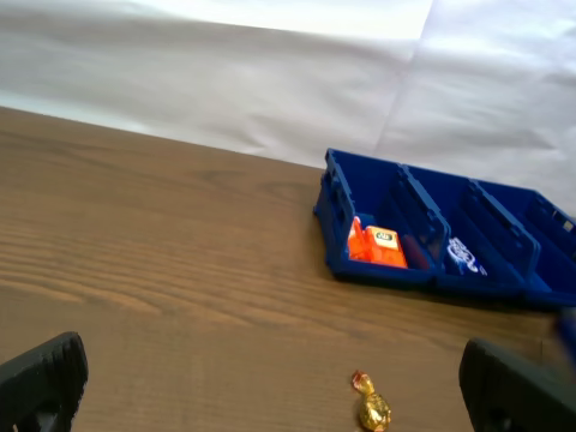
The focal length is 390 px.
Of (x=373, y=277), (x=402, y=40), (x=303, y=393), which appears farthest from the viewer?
(x=402, y=40)

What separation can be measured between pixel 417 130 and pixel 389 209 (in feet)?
0.586

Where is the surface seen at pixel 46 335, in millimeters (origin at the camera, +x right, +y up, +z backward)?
(-172, -85, -265)

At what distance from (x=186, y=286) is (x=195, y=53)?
343 millimetres

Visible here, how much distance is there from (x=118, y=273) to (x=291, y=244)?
7.29 inches

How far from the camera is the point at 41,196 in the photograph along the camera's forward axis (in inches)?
15.54

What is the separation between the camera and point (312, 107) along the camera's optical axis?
0.570m

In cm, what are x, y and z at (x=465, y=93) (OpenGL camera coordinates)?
(25.3, 17.7, -57.2)

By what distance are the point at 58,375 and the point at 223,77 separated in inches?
20.24

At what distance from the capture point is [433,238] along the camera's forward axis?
15.50 inches

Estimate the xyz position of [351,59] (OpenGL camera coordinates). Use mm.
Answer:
(85, 214, -536)

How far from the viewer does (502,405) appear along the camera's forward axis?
77mm

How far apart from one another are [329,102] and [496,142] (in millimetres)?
272

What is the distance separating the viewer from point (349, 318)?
35.9cm

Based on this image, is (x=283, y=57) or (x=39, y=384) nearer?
(x=39, y=384)

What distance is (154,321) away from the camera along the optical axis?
0.987 feet

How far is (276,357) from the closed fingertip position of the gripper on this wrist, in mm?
219

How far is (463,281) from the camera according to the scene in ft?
1.322

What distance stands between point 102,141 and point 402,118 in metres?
0.436

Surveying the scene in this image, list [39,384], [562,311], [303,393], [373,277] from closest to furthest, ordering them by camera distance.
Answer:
[39,384] < [303,393] < [373,277] < [562,311]

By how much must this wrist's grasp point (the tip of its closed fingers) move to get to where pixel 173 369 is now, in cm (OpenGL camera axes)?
(-7.6, -7.2, -17.3)

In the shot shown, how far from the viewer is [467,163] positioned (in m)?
0.636

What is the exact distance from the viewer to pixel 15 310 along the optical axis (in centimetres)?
27.5

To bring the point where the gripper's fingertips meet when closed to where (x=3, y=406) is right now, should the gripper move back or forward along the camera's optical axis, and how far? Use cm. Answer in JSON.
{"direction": "back", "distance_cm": 2.6}

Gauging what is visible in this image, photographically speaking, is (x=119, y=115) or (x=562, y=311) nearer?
(x=562, y=311)

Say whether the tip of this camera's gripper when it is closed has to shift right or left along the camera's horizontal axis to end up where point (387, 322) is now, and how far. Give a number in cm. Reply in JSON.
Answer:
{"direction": "right", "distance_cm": 9.7}
